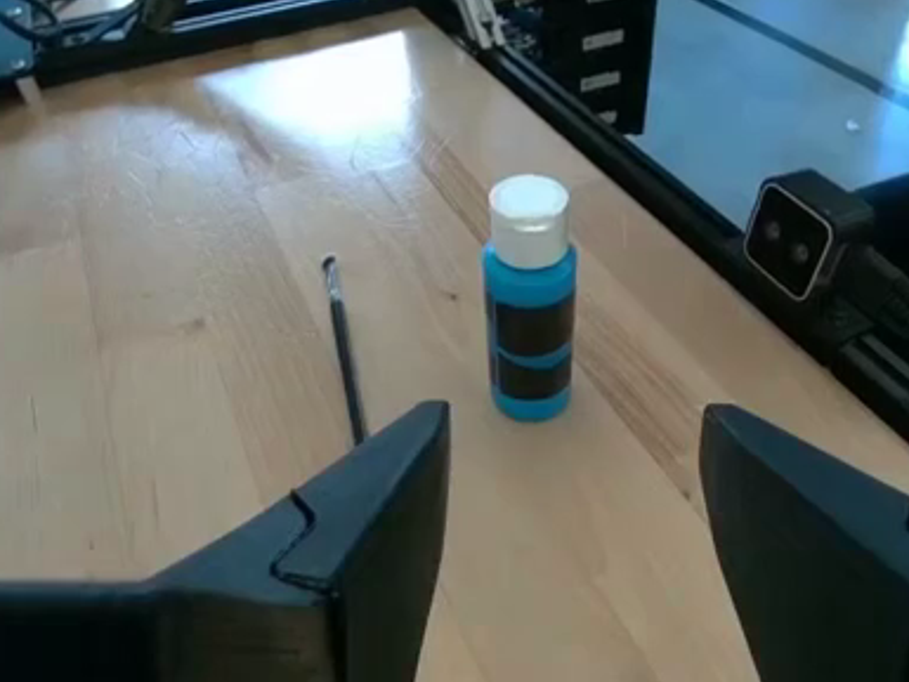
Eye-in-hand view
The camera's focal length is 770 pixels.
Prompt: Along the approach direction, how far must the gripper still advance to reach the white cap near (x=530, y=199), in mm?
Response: 156 mm.

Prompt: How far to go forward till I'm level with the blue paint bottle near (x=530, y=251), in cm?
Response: 15.1 cm.

